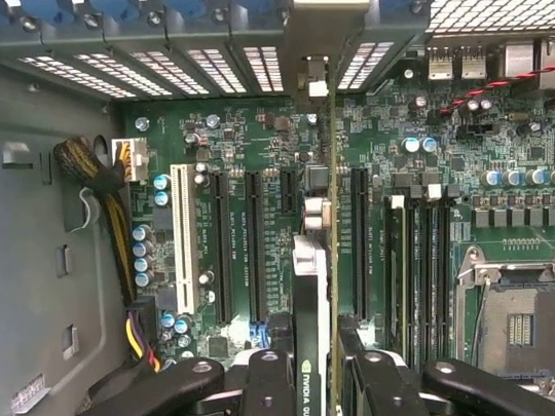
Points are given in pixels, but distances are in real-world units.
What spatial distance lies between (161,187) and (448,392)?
0.612ft

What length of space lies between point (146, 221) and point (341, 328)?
0.151 m

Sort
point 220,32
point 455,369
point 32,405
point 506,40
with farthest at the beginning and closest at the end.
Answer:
point 506,40 > point 32,405 > point 220,32 > point 455,369

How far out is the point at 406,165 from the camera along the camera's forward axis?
0.767 feet

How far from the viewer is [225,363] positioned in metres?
0.250

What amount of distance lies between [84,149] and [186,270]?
0.296 ft

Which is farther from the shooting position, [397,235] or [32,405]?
[397,235]

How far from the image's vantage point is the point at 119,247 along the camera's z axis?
236 mm

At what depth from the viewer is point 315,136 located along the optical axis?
0.773 feet

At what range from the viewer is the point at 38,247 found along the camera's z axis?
17.2cm

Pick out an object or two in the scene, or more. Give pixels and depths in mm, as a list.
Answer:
- gpu [311,289]: 128 mm

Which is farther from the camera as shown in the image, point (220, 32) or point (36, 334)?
point (36, 334)

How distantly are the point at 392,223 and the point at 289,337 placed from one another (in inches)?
4.82

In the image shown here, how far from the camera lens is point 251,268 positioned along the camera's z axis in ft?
0.796

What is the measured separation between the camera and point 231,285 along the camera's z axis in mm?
246

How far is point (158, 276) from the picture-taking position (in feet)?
0.812

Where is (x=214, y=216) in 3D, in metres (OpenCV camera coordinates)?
(-0.037, 0.005, 0.240)

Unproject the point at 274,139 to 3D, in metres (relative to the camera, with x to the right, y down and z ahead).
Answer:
(-0.001, -0.040, 0.237)
